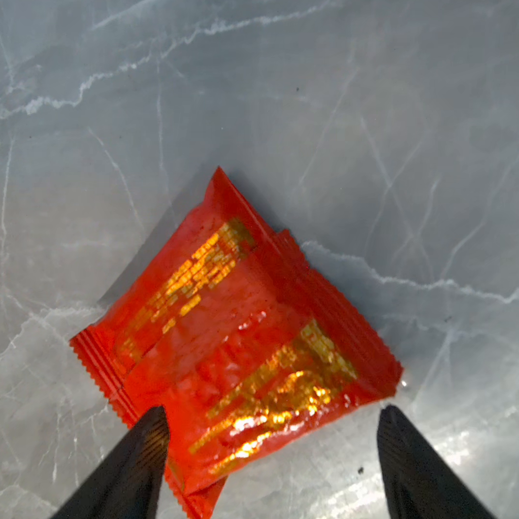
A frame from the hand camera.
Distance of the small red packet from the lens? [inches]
4.1
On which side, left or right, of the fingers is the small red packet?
left
